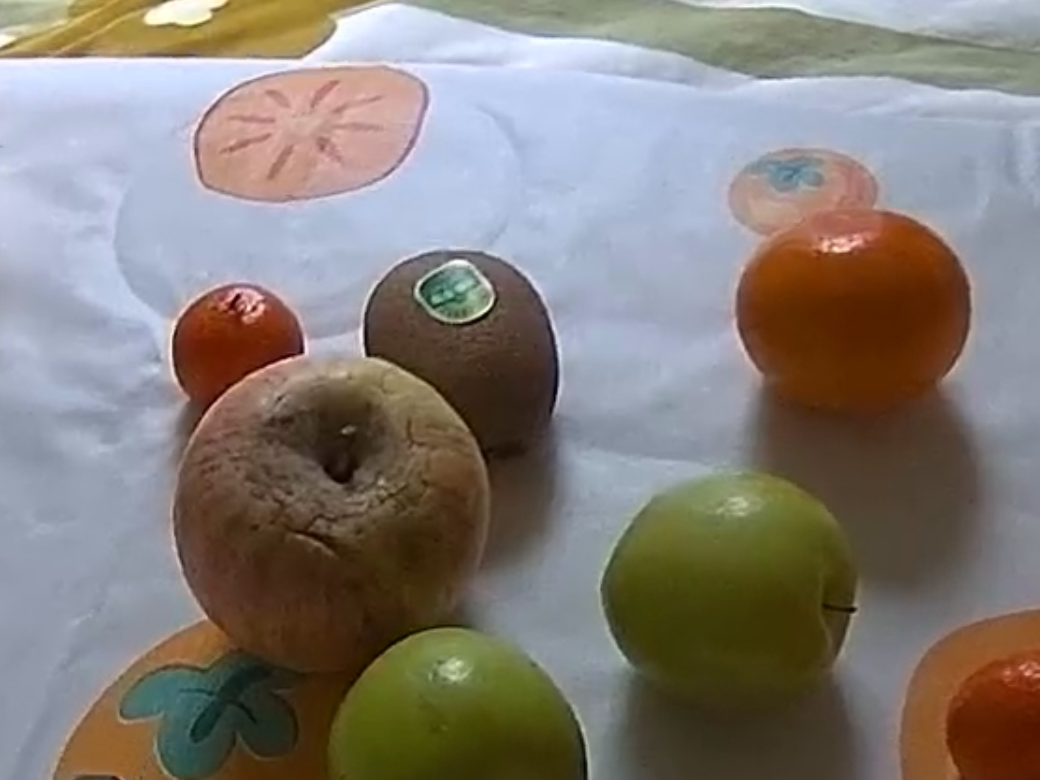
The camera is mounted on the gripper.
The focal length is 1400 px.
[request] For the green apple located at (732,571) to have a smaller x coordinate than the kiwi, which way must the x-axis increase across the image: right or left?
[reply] Left.
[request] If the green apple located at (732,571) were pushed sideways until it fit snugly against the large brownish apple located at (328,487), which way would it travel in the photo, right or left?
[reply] Left.
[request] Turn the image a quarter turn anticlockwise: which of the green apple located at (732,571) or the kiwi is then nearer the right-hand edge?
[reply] The green apple.
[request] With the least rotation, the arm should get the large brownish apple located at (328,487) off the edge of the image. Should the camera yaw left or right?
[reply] Right.
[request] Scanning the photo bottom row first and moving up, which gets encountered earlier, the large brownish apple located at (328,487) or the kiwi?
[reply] The large brownish apple.
